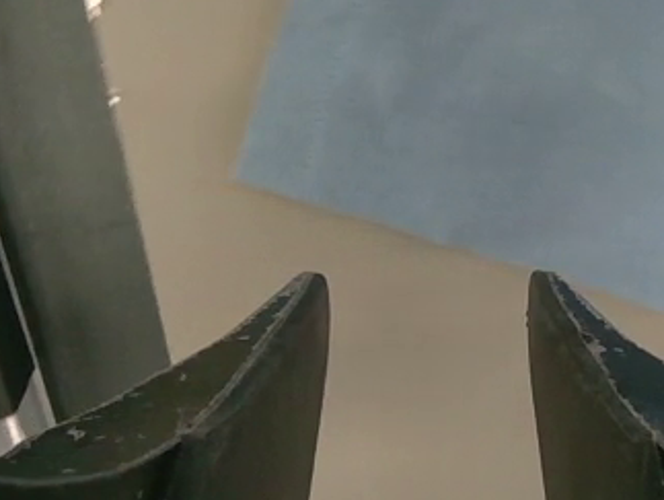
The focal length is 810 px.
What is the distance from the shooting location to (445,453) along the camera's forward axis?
0.226 metres

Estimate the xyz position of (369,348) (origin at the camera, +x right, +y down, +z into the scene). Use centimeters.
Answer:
(1.0, 2.5, 21.1)

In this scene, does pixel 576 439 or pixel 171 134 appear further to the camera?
pixel 171 134

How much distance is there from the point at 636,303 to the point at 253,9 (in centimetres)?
12.1

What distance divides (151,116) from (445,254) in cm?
7.6

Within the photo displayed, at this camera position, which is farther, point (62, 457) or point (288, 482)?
point (288, 482)

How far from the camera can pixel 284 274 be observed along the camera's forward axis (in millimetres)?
202

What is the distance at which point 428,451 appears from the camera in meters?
0.225

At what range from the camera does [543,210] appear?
19.4cm

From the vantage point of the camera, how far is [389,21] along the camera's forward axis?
175 mm

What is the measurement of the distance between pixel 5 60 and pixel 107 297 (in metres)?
0.062

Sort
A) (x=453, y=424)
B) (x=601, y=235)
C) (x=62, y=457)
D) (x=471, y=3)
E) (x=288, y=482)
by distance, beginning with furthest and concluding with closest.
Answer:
(x=453, y=424) → (x=601, y=235) → (x=471, y=3) → (x=288, y=482) → (x=62, y=457)

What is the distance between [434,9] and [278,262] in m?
0.071

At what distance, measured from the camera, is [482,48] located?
17.7cm

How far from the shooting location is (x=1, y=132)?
191 mm

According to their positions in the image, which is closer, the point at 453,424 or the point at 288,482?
the point at 288,482

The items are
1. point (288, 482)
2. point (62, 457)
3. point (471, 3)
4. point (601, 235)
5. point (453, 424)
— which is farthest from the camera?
point (453, 424)

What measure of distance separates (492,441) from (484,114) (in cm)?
9.4

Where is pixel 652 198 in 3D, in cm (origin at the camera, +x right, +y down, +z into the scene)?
(8.0, -1.3, 19.2)

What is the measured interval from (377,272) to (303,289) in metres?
0.064

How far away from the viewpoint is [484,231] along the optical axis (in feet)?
0.645

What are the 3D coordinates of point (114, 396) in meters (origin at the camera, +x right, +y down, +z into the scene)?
(-0.057, 0.038, 0.228)

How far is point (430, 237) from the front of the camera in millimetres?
197
